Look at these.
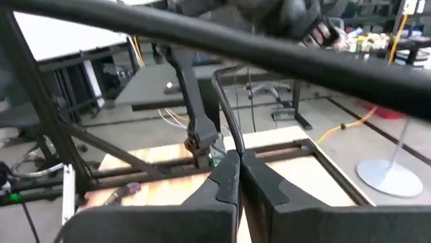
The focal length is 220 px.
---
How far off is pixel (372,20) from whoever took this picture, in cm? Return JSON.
{"value_cm": 322.4}
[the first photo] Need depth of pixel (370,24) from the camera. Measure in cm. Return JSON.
{"value_cm": 326.1}
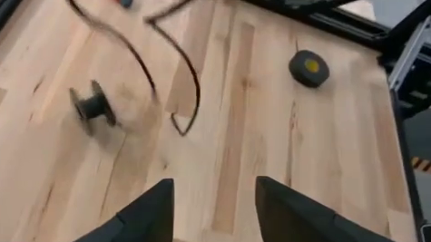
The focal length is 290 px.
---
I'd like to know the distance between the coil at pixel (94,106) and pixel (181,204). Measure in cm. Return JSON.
{"value_cm": 17.5}
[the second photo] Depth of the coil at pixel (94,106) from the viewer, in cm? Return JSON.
{"value_cm": 37.6}
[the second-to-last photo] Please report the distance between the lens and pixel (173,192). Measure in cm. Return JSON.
{"value_cm": 62.4}
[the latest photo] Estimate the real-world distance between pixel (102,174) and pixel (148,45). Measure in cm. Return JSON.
{"value_cm": 24.2}
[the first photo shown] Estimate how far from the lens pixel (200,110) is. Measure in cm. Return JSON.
{"value_cm": 62.3}
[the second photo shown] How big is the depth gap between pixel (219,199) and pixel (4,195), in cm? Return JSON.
{"value_cm": 9.0}
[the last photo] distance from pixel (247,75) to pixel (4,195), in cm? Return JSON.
{"value_cm": 41.5}
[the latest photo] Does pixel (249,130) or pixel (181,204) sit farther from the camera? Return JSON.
{"value": "pixel (249,130)"}
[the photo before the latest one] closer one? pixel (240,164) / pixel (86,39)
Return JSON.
{"value": "pixel (240,164)"}
